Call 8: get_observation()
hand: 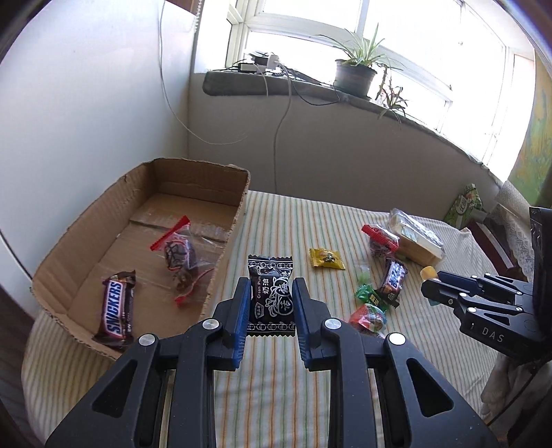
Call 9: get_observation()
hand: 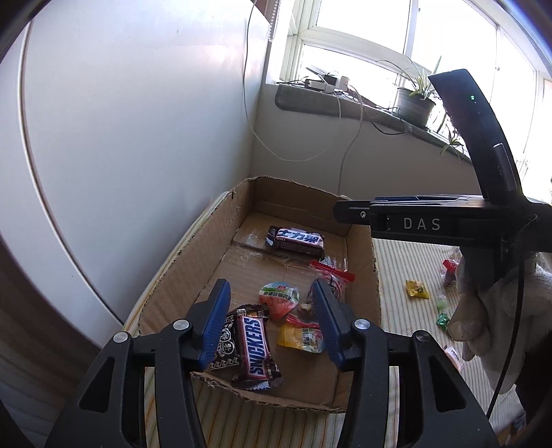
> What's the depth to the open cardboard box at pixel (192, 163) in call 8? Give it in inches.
11.1
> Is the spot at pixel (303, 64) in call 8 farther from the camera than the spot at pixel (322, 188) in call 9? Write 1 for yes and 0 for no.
1
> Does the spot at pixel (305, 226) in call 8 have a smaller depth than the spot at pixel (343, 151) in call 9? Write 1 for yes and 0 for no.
1
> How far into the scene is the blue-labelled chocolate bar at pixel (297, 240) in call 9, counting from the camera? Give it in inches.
10.1
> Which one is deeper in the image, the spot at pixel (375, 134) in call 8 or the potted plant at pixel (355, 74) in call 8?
spot at pixel (375, 134) in call 8
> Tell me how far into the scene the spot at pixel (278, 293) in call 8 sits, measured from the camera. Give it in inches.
4.5
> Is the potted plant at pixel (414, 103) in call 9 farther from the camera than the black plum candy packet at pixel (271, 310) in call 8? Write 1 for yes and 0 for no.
1
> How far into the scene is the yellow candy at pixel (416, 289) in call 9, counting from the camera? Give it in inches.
9.7
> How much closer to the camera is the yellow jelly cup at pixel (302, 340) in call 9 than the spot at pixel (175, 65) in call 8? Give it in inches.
9.0
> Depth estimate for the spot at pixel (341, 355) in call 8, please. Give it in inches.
2.3
